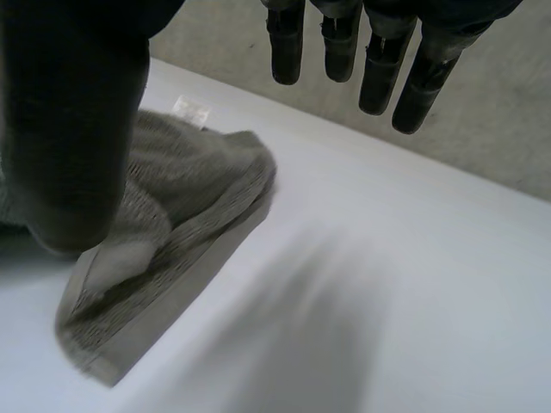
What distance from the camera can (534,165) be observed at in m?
0.589

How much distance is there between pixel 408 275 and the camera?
38.8 centimetres

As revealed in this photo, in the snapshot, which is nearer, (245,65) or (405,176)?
(405,176)

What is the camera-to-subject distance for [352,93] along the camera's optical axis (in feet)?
2.288

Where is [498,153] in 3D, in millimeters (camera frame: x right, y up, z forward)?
(409, 91, 609)

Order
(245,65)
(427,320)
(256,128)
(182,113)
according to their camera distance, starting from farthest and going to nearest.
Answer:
1. (245,65)
2. (256,128)
3. (182,113)
4. (427,320)

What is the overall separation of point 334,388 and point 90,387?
18.6 cm

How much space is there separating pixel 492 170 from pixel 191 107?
546 millimetres

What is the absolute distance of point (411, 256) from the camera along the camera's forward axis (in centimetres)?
41.6

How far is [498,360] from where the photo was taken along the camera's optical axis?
1.047 ft

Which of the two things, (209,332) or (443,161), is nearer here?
(209,332)

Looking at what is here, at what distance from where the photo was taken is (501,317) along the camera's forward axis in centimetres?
36.1

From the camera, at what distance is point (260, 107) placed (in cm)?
69.9

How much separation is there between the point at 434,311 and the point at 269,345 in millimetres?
181

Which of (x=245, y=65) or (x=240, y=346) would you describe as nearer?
(x=240, y=346)

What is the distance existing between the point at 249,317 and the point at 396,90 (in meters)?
0.540

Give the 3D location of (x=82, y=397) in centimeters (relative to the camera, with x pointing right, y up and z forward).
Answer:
(-13.6, -13.9, 24.0)

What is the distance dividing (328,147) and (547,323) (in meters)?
0.382

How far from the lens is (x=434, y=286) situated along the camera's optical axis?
382mm

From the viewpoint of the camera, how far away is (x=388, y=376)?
28.8cm

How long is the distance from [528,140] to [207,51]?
0.706 m

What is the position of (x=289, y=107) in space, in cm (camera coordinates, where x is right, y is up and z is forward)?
(3.9, 22.1, 77.7)

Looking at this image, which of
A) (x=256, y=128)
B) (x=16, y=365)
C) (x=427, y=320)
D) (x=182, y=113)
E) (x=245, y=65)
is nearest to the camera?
(x=16, y=365)
